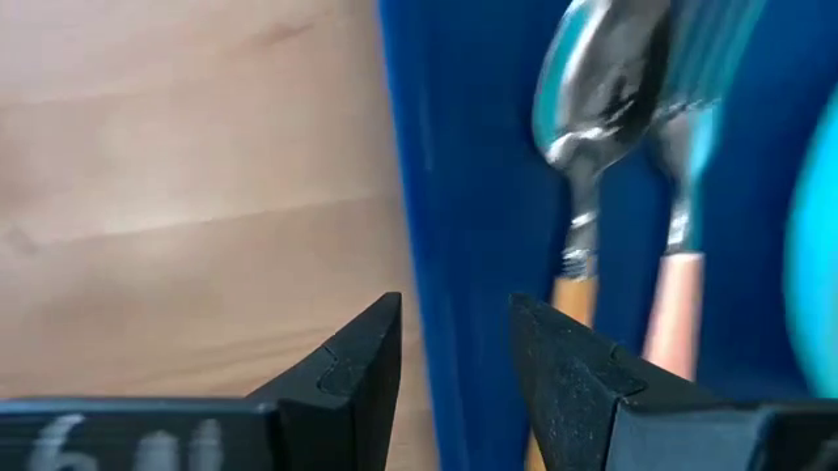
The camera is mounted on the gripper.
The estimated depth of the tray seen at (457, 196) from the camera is 149mm.
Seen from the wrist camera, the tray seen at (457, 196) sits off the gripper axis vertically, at 18mm up.
